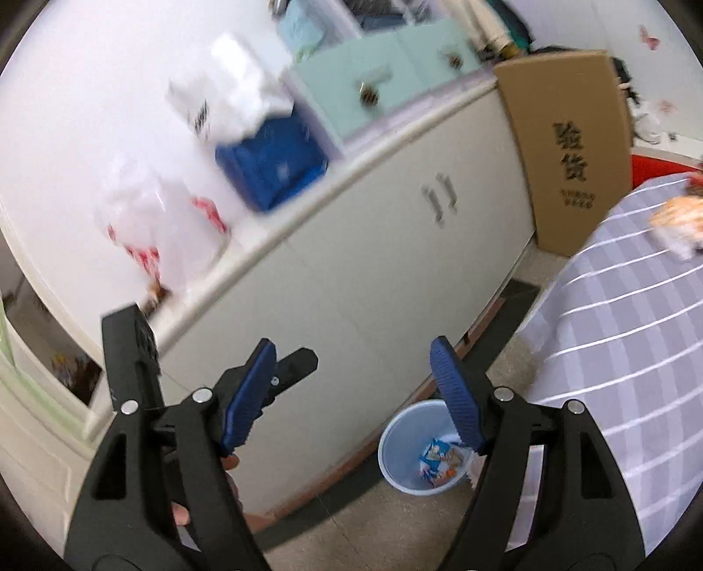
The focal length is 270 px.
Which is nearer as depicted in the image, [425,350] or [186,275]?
[186,275]

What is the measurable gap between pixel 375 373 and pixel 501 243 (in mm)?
649

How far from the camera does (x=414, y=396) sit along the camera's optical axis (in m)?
0.864

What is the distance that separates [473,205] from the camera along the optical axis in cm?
75.7

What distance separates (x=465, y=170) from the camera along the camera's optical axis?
70.4cm

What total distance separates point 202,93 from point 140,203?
308 mm

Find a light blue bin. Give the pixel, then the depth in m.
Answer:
[397, 444], 0.614 m

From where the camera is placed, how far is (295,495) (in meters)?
0.723

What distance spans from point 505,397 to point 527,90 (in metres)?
0.972

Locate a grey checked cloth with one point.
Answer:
(623, 334)

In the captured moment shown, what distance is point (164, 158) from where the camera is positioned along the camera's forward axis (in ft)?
2.246

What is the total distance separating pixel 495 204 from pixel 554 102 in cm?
43.3

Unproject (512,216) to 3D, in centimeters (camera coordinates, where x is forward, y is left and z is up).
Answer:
(89.8, -60.8, 21.2)

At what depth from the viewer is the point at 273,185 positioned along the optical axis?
612 mm

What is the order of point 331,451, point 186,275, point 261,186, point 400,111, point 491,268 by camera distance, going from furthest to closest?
point 491,268 > point 331,451 > point 400,111 > point 261,186 > point 186,275

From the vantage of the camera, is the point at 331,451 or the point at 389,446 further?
the point at 331,451

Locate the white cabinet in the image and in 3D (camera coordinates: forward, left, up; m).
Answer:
(352, 281), at (0.604, 0.004, -0.022)

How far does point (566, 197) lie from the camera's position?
762mm

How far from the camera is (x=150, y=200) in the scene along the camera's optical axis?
476 mm

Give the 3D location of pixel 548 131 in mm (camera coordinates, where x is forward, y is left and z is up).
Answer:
(646, -662, 475)
